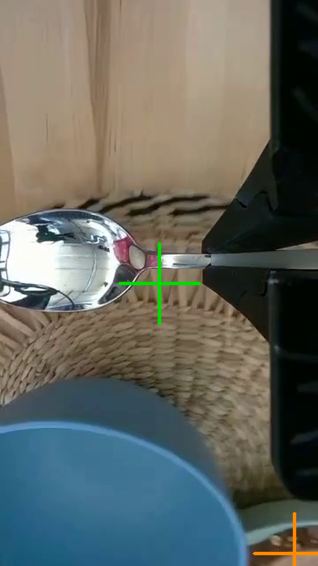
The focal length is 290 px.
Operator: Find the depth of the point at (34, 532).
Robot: around 0.169 m
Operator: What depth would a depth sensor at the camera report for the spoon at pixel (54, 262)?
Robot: around 0.118 m
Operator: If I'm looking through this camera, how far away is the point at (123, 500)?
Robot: around 0.183 m
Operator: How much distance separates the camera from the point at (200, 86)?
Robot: around 0.139 m
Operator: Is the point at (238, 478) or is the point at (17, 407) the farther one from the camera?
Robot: the point at (238, 478)
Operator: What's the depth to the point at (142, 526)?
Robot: around 0.178 m
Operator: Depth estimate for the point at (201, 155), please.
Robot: around 0.148 m
